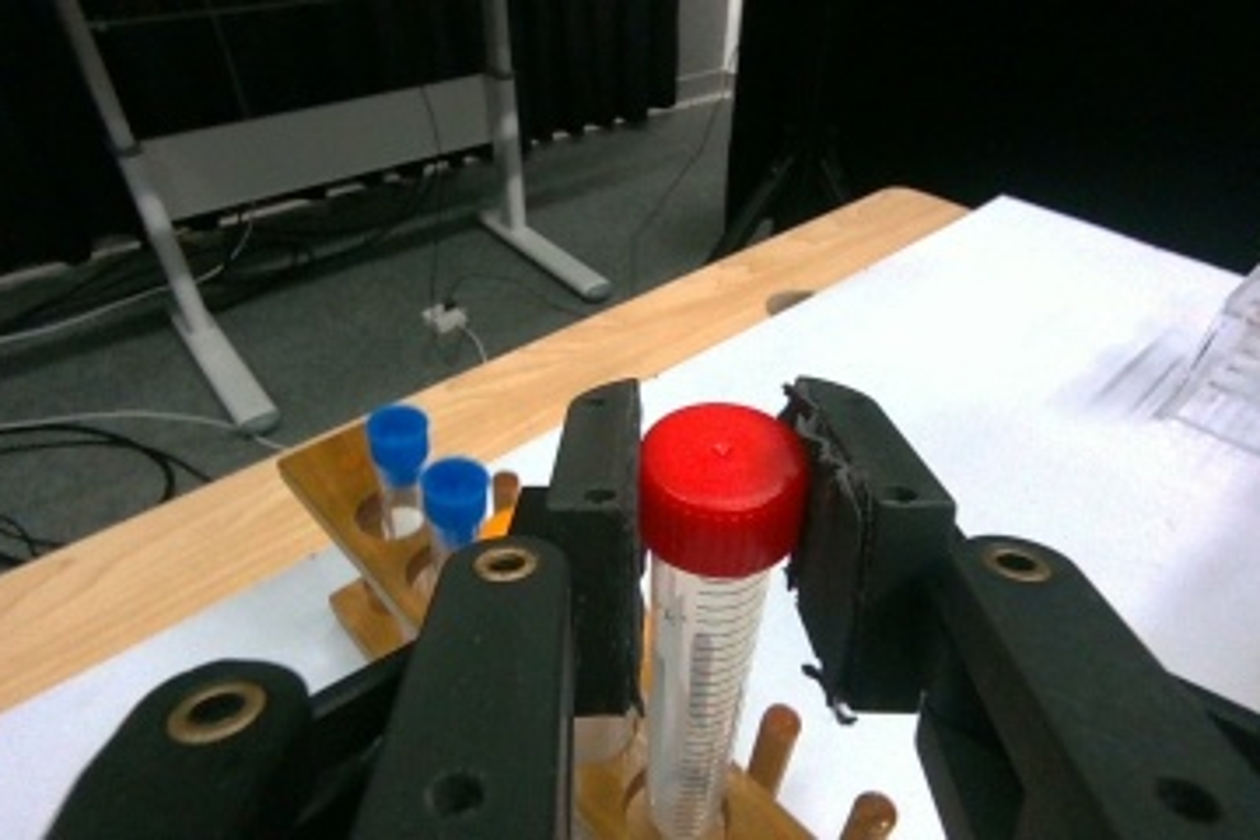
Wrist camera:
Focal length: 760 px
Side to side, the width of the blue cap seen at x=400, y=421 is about 1.4cm.
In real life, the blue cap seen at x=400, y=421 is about 2.2cm long.
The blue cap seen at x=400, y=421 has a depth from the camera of 20.4cm.
